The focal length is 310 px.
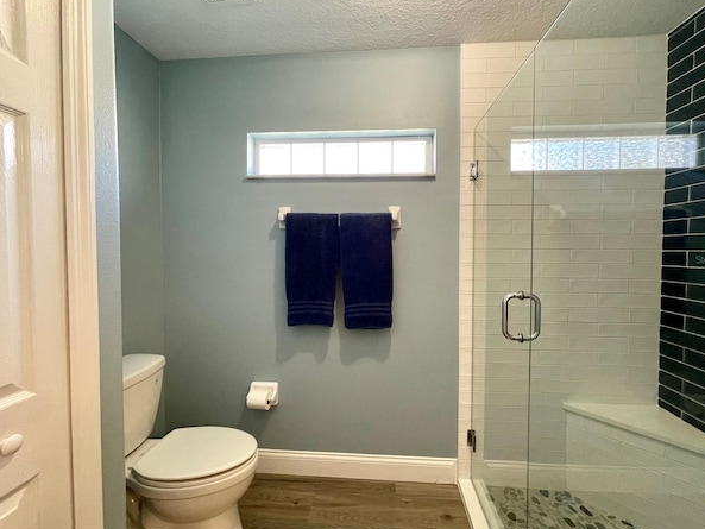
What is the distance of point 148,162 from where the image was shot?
1.65 meters

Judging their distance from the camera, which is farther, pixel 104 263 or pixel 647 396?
pixel 647 396

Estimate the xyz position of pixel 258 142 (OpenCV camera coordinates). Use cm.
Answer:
(-53, -70, 176)

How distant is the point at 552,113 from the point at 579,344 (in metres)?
1.10

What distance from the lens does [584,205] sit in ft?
4.70

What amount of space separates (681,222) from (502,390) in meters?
1.08

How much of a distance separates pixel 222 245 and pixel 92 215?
1018 millimetres

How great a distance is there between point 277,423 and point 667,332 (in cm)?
194

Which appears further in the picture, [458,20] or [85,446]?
[458,20]

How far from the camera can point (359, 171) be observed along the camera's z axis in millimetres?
1701

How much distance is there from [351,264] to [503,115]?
1038mm

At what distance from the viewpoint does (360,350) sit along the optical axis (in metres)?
1.68

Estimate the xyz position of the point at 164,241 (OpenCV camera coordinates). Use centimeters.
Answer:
(-105, -13, 176)

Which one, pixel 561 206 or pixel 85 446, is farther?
pixel 561 206

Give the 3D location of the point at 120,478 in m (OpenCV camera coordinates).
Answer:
(-0.62, 0.57, 0.85)

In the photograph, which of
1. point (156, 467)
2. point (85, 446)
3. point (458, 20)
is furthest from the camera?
point (458, 20)

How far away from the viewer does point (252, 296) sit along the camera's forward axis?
5.67ft

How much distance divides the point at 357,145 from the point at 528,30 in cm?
98

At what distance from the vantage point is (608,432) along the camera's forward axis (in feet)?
4.49

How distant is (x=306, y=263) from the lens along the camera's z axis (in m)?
1.63

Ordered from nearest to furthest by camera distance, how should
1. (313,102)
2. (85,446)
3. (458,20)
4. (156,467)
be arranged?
(85,446) → (156,467) → (458,20) → (313,102)

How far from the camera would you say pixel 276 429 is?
1733mm

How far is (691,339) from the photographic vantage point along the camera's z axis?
127 cm
